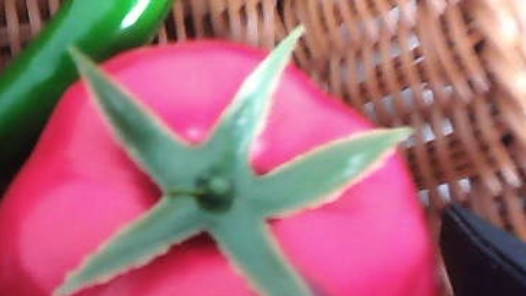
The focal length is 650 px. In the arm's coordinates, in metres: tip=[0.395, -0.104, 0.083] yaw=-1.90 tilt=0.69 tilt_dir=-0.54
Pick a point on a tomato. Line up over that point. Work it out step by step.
Tomato: at (211, 263)
Spot straight below the gripper: (207, 227)
Gap right in the image ≈ -0.004 m
Gap up in the image ≈ -0.008 m
Image right, in the arm's axes = (cos(yaw), sin(yaw)) = (cos(-1.90), sin(-1.90)) = (-0.323, -0.946)
Image up, in the arm's axes = (-sin(yaw), cos(yaw)) = (0.946, -0.323)
Move = gap right × image right + gap up × image up = -0.004 × (-0.323, -0.946) + (-0.008) × (0.946, -0.323) = (-0.006, 0.006) m
Goal = tip + move = (0.395, -0.104) + (-0.006, 0.006) = (0.389, -0.098) m
Distance to move = √((-0.006)² + 0.006²) = 0.008 m
Lined up already (within 0.02 m)? 0.008 < 0.02, so yes
